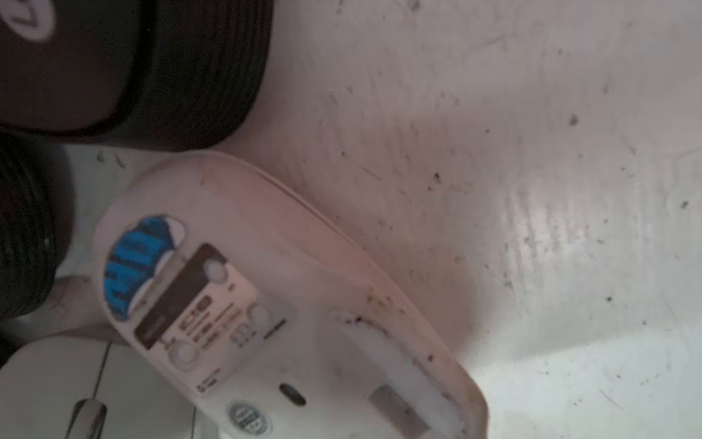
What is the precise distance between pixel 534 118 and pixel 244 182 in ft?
0.22

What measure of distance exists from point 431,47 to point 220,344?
77mm

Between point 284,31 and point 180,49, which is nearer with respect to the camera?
point 180,49

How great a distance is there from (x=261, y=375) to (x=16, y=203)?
6.9 centimetres

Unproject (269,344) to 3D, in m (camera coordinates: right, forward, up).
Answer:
(-0.017, 0.079, -0.026)

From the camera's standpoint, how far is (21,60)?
0.07m

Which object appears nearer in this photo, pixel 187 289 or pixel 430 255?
pixel 187 289

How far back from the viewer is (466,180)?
0.10m

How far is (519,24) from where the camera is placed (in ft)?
0.27

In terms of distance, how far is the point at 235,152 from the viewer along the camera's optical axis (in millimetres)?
97

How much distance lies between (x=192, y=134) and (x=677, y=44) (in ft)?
0.34

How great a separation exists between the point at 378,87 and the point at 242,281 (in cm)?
5.1

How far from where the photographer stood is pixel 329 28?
0.284ft

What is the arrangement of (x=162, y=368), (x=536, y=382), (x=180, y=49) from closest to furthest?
(x=180, y=49) < (x=162, y=368) < (x=536, y=382)

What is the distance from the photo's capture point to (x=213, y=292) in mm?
78

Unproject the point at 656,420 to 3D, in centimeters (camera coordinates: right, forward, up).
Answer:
(10.3, 11.5, -6.3)

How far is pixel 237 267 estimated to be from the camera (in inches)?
2.97

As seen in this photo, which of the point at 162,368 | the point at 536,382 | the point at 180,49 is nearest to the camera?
the point at 180,49

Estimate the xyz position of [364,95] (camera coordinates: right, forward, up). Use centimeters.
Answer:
(0.3, 9.0, 2.7)

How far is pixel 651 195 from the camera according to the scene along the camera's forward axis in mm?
92

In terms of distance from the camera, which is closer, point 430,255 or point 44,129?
point 44,129

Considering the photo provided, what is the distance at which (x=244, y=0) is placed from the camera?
7.2 cm

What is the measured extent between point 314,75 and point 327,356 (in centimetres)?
5.9
